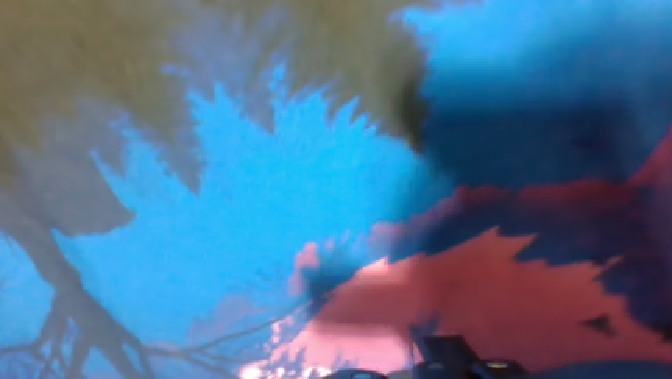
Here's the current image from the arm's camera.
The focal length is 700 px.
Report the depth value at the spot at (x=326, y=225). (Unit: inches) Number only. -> 11.2
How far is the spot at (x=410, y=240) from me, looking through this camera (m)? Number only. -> 0.284
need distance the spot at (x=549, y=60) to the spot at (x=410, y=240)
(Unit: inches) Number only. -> 3.4
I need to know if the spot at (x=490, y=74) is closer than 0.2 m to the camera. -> nope
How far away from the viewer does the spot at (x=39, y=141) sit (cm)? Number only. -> 28.0
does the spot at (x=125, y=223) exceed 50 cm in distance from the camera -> nope
